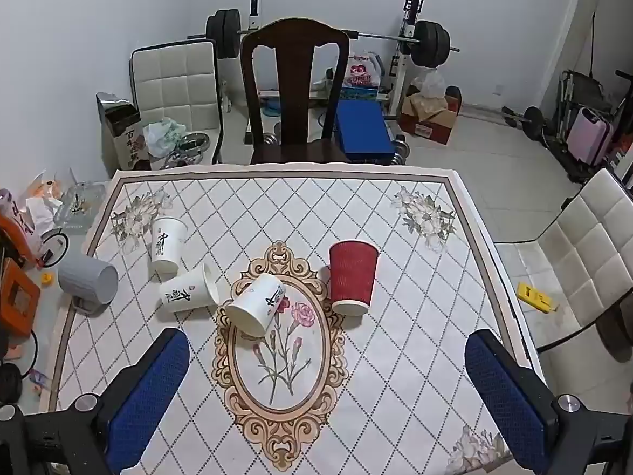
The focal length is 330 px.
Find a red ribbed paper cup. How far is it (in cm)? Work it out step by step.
Location: (352, 278)
Edge pixels: (353, 240), (353, 316)
Apparent span = 316 − 240 = 76 px
Physical span ≈ 12.4 cm
Depth = focal length × physical span / apparent span = 330 × 12.4 / 76 = 53.8 cm
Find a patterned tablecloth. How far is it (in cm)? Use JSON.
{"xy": [383, 382], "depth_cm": 47.7}
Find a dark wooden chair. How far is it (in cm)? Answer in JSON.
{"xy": [294, 91], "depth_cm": 121.2}
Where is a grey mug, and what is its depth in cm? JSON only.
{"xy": [88, 281], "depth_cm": 45.9}
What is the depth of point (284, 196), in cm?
71.6
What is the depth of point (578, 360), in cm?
114.2
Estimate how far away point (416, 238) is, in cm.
67.0
